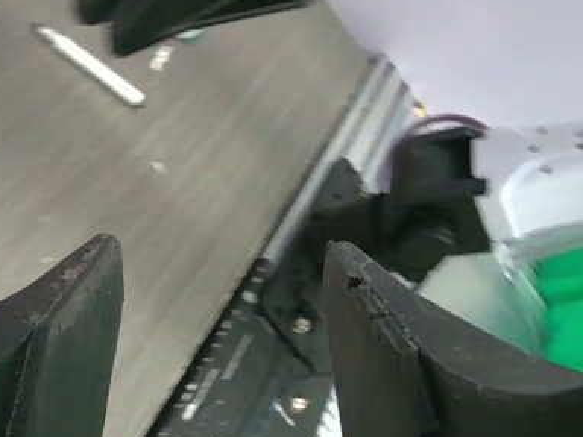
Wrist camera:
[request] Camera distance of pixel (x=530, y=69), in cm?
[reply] I'd say 71 cm.
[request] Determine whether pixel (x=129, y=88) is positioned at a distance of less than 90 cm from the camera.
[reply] Yep.
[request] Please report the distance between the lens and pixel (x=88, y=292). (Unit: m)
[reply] Roughly 0.12 m from the viewpoint.
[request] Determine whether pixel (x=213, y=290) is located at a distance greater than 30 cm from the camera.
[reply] Yep.
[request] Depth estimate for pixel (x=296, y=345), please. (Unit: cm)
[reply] 47 cm.
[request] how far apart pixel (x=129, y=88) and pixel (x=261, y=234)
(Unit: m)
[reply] roughly 0.15 m
